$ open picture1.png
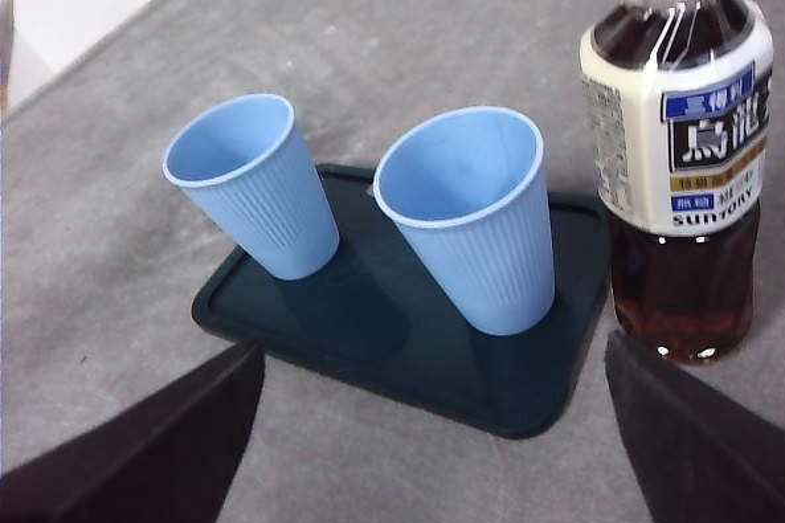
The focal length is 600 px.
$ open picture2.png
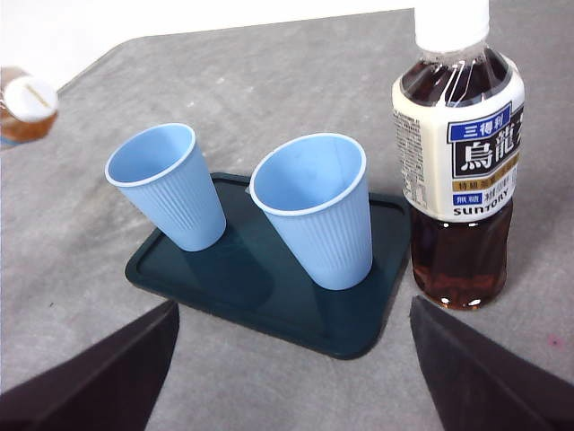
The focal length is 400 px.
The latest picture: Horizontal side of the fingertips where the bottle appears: right
